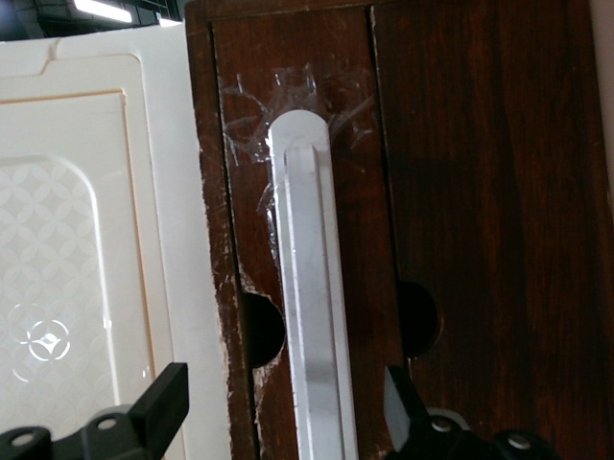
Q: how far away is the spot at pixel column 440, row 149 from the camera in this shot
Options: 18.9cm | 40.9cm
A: 18.9cm
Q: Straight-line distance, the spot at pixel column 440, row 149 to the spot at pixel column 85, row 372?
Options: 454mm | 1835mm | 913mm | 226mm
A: 226mm
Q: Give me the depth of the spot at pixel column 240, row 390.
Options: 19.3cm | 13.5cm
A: 19.3cm
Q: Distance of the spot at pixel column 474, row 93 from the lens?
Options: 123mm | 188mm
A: 188mm
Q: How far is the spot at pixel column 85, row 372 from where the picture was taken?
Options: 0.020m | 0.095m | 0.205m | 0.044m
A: 0.205m
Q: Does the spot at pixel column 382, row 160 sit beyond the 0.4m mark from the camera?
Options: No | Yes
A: No
